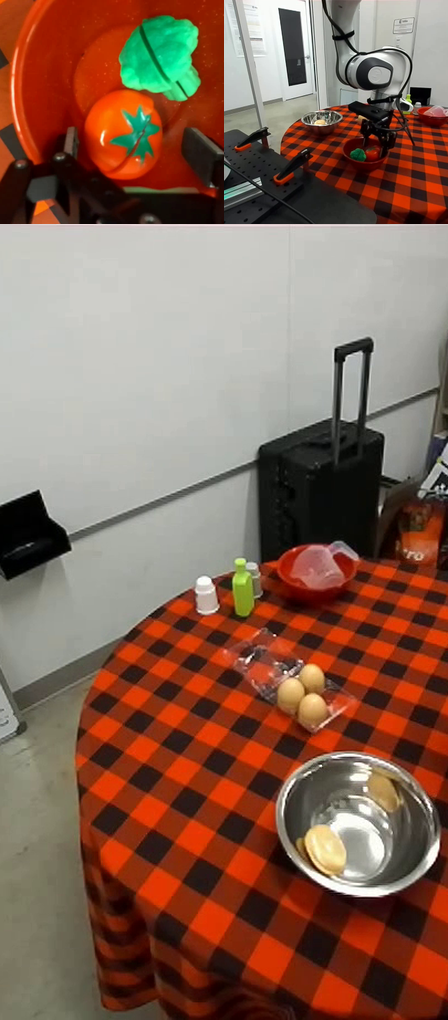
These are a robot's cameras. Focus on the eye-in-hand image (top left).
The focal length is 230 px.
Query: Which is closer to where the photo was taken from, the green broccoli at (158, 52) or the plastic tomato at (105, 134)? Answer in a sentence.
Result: Of the green broccoli at (158, 52) and the plastic tomato at (105, 134), the shallower in depth is the green broccoli.
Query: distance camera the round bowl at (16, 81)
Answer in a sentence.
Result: The range from the camera to the round bowl at (16, 81) is 14.0 cm.
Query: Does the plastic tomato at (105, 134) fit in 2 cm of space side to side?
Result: No
